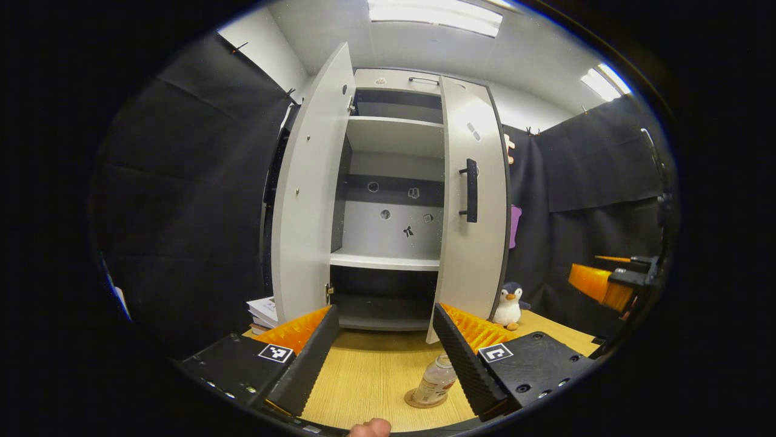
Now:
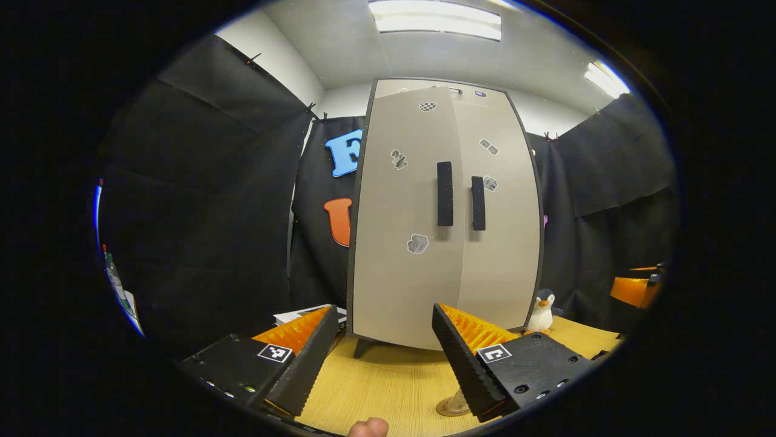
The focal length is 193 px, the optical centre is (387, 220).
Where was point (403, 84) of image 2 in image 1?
[381, 73]
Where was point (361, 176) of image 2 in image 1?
moved
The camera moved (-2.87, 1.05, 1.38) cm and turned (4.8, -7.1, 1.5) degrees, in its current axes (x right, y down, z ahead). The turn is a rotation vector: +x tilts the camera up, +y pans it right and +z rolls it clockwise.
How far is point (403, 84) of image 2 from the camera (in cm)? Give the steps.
Match in image 1: (381, 73)
Lens distortion: too large to triangulate
Depth ≈ 51.5 cm
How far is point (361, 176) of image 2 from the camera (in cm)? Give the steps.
Match in image 1: it moved, so can't triangulate
Depth ≈ 44.2 cm
